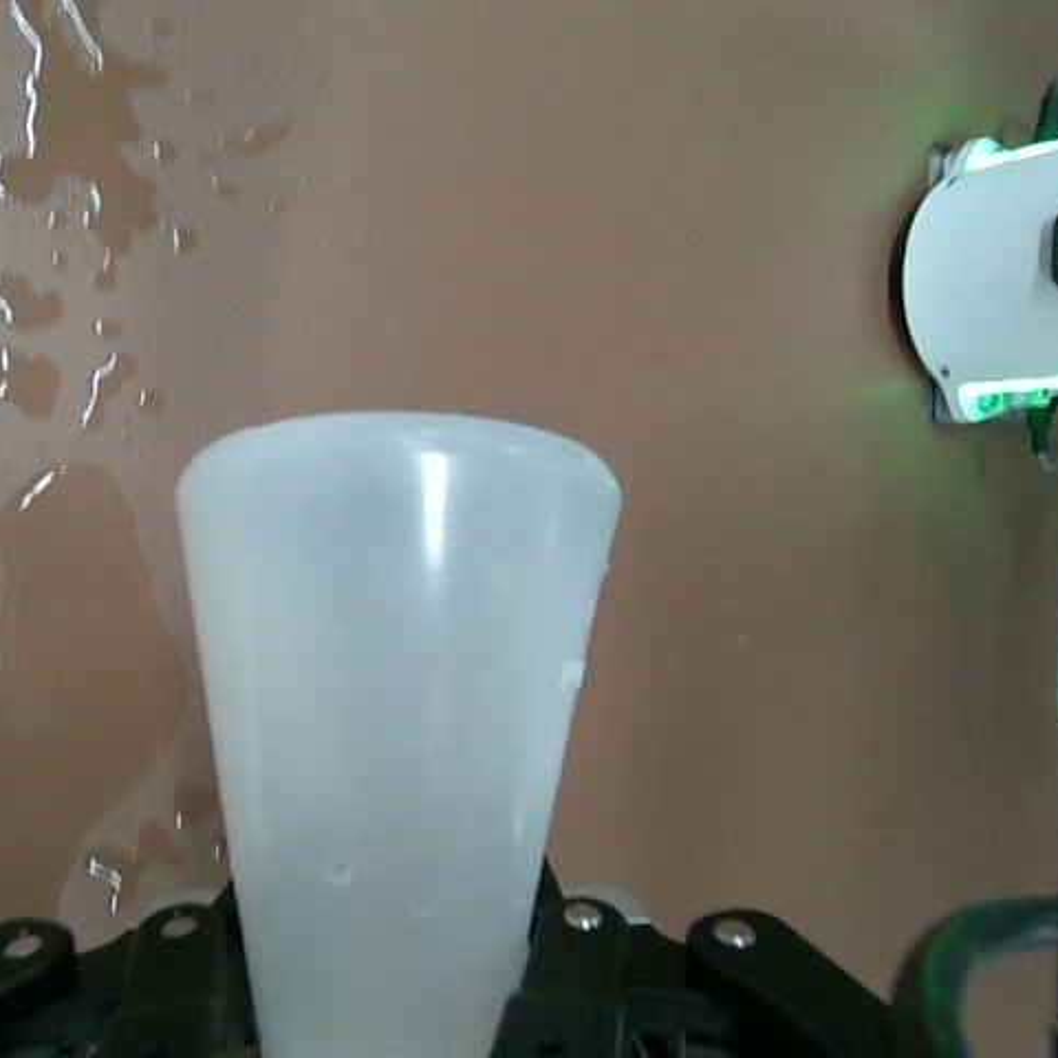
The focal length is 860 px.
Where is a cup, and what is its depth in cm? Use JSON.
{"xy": [395, 567], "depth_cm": 10.7}
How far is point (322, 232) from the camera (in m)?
0.37
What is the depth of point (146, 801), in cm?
35.5
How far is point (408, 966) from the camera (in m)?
0.11
